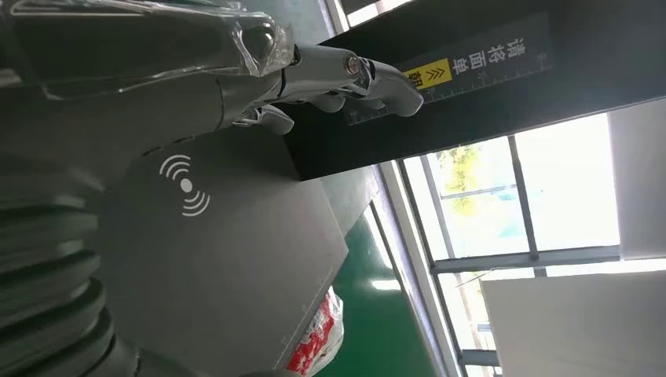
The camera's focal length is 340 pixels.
(1) the depth at point [284, 141]? Report lengths in centimetres. Digits only.
Solution: 34.7
